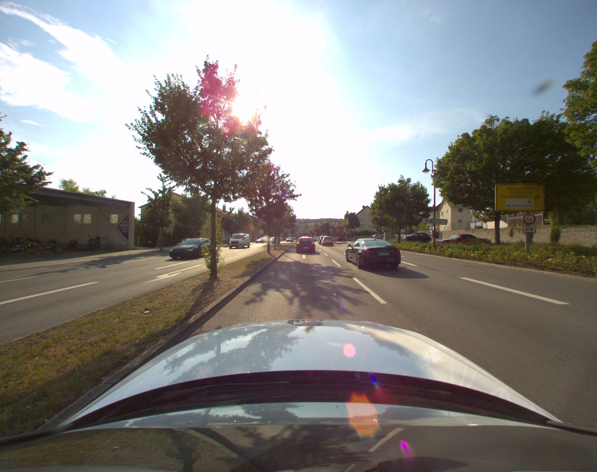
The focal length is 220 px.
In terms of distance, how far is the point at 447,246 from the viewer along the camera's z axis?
576 inches

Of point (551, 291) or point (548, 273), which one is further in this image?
point (548, 273)

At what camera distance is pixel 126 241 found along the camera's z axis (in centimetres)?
2451

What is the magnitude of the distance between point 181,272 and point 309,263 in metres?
6.23

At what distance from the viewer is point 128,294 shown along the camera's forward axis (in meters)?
6.02

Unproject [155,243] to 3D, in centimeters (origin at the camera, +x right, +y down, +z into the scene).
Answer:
(-2356, 134, 3584)

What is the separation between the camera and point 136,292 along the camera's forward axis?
618 cm

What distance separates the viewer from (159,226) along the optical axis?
23404mm

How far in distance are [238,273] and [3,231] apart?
37.5 metres

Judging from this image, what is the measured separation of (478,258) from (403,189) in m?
13.7

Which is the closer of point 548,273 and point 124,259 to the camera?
point 548,273

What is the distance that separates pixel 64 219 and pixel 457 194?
38.9 meters

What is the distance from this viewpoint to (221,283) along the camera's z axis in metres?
6.66

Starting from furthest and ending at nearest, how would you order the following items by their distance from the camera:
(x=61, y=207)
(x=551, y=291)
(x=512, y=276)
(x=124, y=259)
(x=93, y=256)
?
(x=61, y=207) > (x=93, y=256) > (x=124, y=259) > (x=512, y=276) > (x=551, y=291)

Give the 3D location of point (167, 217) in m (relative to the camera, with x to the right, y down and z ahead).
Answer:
(-14.69, -1.84, 24.28)

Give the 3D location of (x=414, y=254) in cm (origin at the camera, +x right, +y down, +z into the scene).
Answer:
(845, 148, 1697)

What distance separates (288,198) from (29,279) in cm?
1383

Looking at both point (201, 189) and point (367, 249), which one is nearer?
point (201, 189)

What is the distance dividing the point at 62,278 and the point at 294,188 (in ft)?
46.8

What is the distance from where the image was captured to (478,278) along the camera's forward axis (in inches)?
301

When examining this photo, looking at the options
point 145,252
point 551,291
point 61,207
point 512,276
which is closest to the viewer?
point 551,291

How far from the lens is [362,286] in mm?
6594

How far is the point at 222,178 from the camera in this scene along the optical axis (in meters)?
6.27
